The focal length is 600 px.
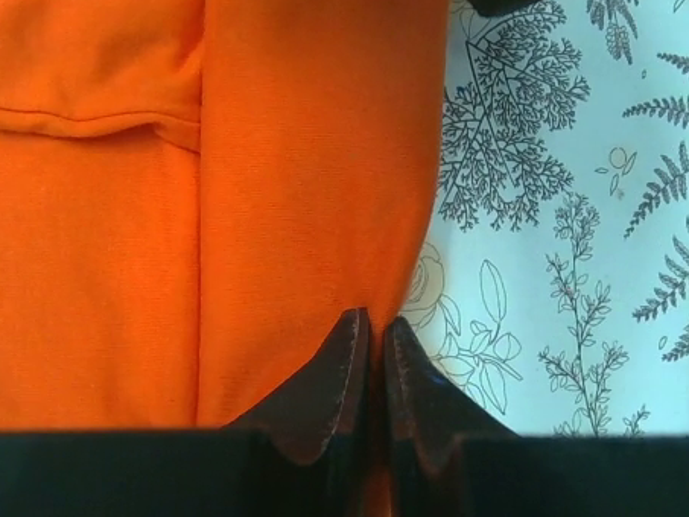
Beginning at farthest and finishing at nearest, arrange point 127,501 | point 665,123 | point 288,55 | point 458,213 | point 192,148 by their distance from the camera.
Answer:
1. point 665,123
2. point 458,213
3. point 192,148
4. point 288,55
5. point 127,501

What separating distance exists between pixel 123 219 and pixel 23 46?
0.049 meters

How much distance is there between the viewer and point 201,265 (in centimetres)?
15.3

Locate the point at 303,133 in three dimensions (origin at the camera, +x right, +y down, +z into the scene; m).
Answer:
(-0.010, -0.030, 0.142)

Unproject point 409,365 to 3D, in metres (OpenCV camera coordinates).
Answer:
(0.012, 0.019, 0.108)

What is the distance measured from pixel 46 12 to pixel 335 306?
105 millimetres

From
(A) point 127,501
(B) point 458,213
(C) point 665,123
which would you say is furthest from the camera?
(C) point 665,123

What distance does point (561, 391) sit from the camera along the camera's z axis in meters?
0.196

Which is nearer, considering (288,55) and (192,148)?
(288,55)

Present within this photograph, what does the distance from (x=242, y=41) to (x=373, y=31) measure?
1.25 inches

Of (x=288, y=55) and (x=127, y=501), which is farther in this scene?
(x=288, y=55)

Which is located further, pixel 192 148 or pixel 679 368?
pixel 679 368

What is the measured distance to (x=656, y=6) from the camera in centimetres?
21.0

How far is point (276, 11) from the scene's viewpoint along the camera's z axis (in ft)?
0.470

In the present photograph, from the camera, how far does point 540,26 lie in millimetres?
198

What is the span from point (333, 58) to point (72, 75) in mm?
68

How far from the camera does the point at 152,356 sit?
159 mm

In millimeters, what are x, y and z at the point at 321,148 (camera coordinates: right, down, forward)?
(-5, -26, 141)

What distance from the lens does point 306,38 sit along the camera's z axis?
0.466 feet

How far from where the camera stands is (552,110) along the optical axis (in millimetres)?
198

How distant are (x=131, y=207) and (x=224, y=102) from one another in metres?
0.038

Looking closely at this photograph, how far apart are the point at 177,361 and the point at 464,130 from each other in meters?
0.112

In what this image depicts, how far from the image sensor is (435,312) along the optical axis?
186mm
